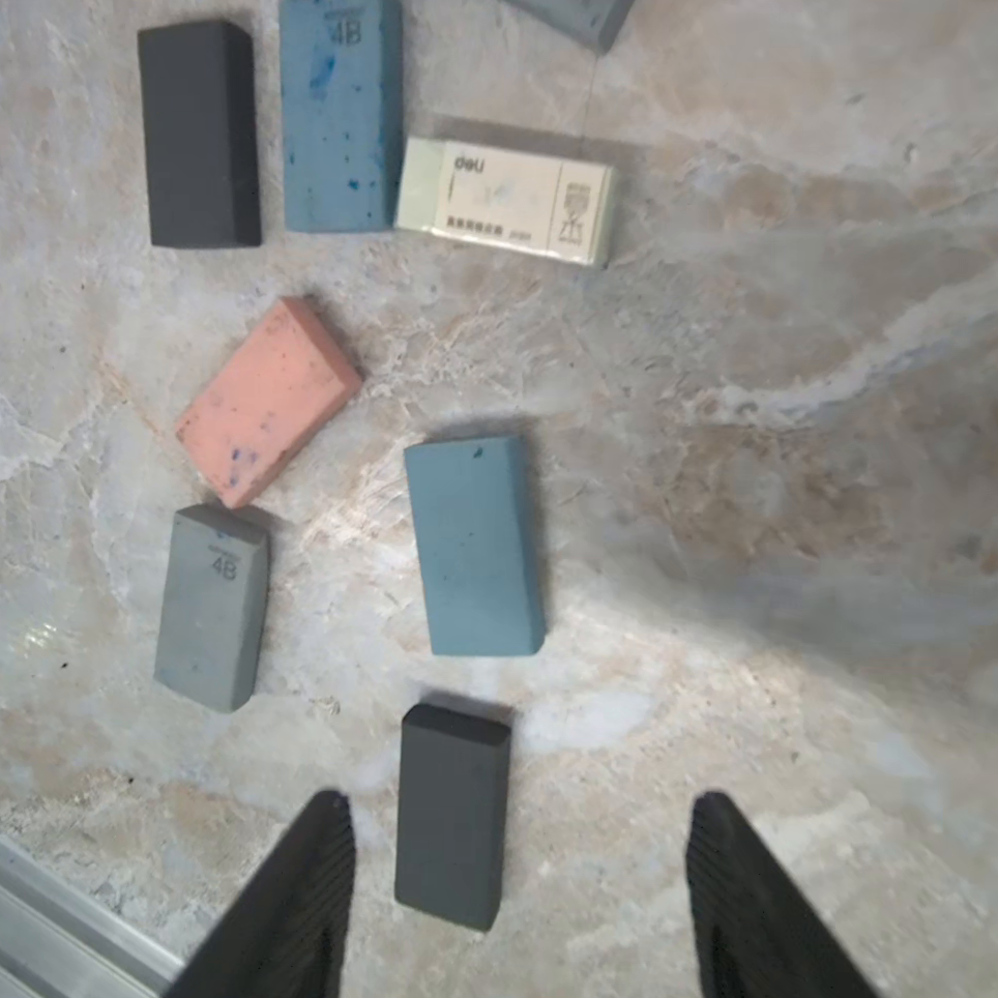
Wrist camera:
Which side of the pink eraser at pixel x=271, y=400, right or left from the camera's view, can a gripper come in from sideways with no risk of bumping the sleeved white eraser at pixel x=506, y=200?
left
If the arm must grab whichever item is horizontally nearer the left edge of the image, which does it take, the sleeved white eraser at pixel x=506, y=200 or the pink eraser at pixel x=271, y=400?
the pink eraser
